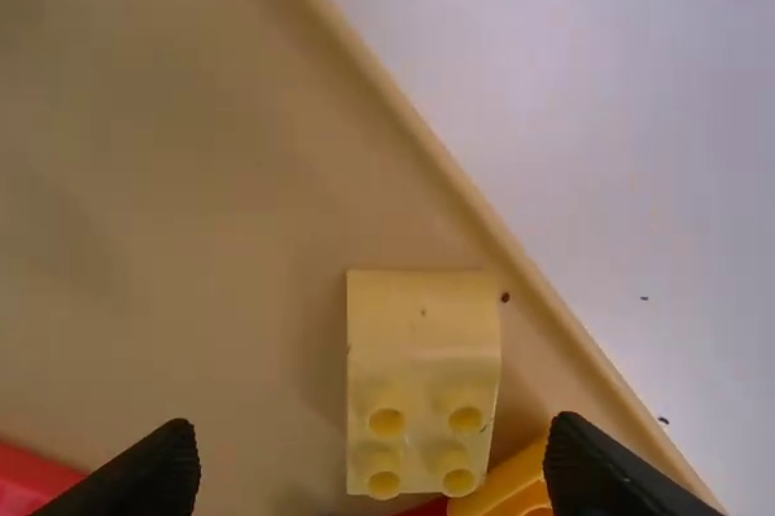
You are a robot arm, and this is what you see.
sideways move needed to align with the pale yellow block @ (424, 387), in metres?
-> Right by 0.011 m
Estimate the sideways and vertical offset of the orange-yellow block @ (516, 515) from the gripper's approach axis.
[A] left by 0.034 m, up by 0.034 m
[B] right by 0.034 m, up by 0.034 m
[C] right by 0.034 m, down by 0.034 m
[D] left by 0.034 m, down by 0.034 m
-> C
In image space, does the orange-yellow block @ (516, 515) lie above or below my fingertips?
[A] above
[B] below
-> B
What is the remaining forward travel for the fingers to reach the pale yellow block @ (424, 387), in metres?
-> 0.014 m
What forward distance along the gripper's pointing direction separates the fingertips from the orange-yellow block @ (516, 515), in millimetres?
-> 10 mm
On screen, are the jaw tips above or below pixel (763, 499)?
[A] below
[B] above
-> B
